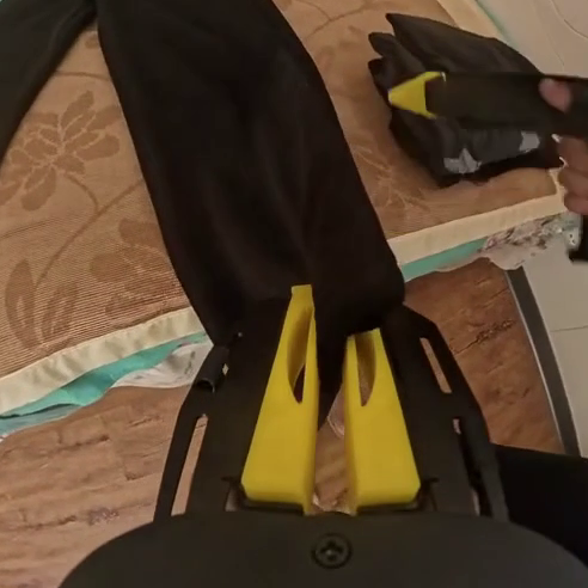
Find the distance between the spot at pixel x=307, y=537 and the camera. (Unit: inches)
Approximately 2 in.
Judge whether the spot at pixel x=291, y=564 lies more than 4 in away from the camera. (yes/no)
No
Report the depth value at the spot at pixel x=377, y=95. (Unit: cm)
I'd estimate 62 cm.
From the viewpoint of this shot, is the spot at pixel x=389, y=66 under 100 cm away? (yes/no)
Yes
